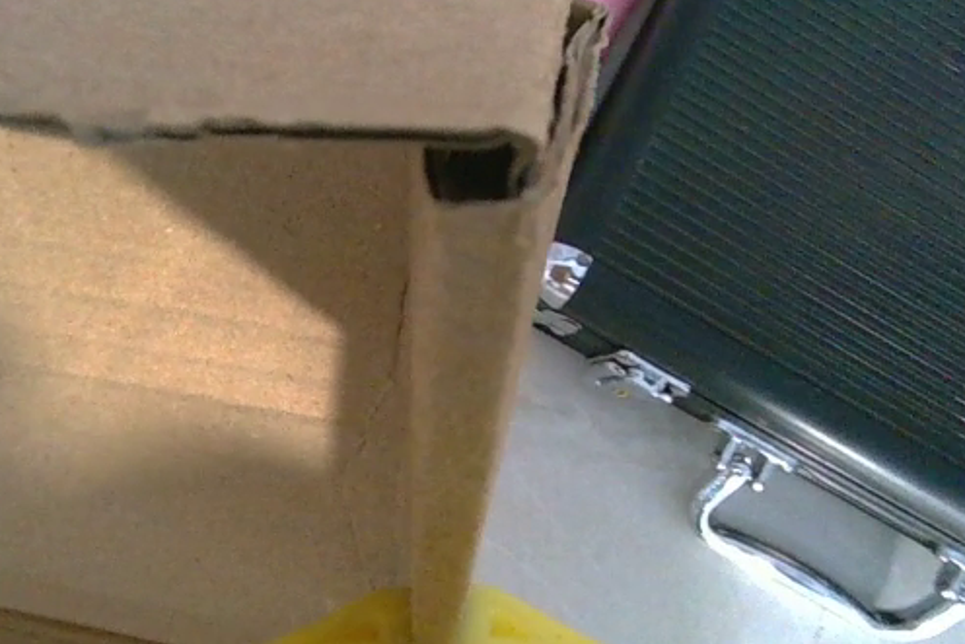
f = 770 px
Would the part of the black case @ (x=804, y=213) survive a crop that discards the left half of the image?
yes
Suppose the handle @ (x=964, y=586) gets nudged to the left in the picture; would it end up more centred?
yes
